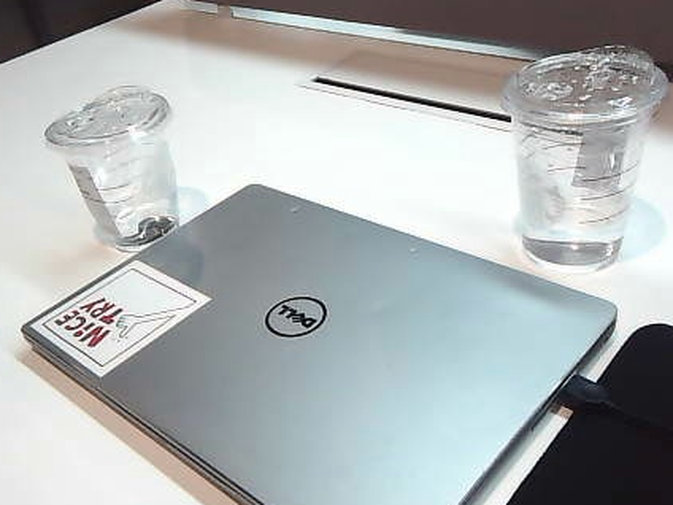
**Would pixel (137, 305) be more than 30 cm from the camera in this shot?**
yep

**how far apart pixel (234, 213) and pixel (137, 305)
Measure in cm. Round it.**
roughly 12 cm

**Determine the distance from pixel (557, 316) to pixel (523, 447). Measure in cm. Round it.**
roughly 9 cm

**How far off is pixel (53, 324) from whoever took this picture in cm? Round it.**
roughly 49 cm

**Which of pixel (218, 21) and pixel (234, 213) is at the greater distance from the camera?**
pixel (218, 21)

**Let me check the distance from pixel (53, 324) to pixel (218, 21). Measure in cm. Round it.**
roughly 74 cm

**How far back from the lens is pixel (523, 447) in cm? Round it.**
roughly 38 cm

